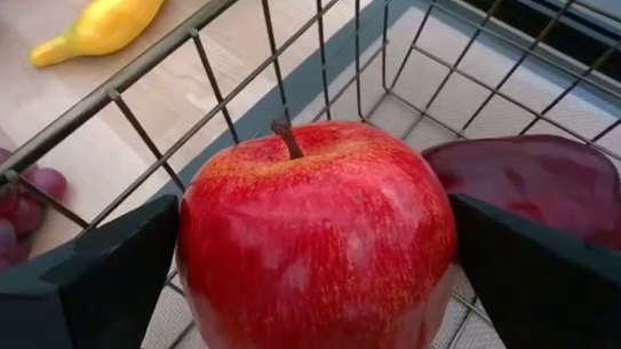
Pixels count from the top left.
Determine whether the gripper is lined up with the darker red fruit @ (539, 185) to a tolerance of 2 inches.
A) No B) Yes
A)
Along the gripper's pointing direction, how far is the fingertip plane from the darker red fruit @ (539, 185)?
A) 6.4 inches B) 14.1 inches C) 1.3 inches D) 2.9 inches
C)
